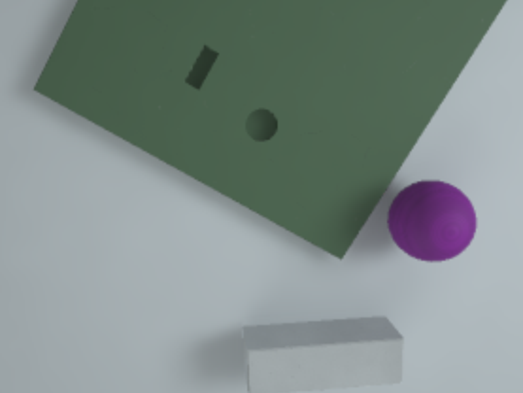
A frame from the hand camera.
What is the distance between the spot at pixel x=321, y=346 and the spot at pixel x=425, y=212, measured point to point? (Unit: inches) around 3.5 inches
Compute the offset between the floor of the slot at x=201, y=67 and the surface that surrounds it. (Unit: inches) around 0.3 inches
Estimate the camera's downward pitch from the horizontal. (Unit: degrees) around 76°
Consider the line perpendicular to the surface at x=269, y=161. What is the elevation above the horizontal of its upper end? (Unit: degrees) around 90°
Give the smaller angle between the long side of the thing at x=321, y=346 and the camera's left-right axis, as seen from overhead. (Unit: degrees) around 2°
